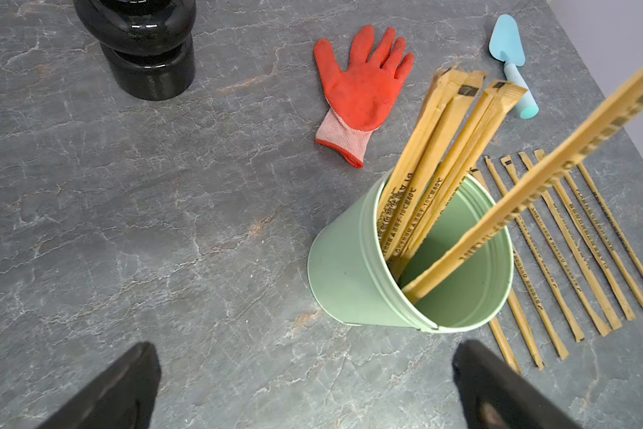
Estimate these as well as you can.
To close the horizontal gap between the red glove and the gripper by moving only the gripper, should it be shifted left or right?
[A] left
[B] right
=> [B] right
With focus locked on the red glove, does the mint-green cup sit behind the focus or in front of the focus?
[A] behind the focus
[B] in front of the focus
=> [B] in front of the focus
